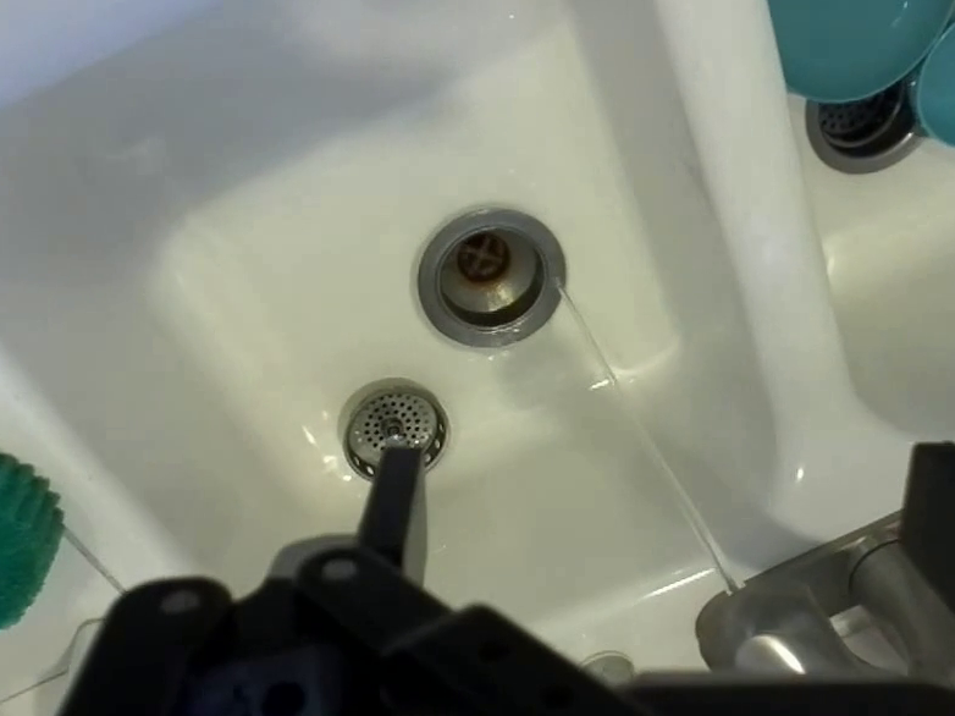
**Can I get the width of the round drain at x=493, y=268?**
about 114 mm

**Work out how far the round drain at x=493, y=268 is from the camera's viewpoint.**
about 680 mm

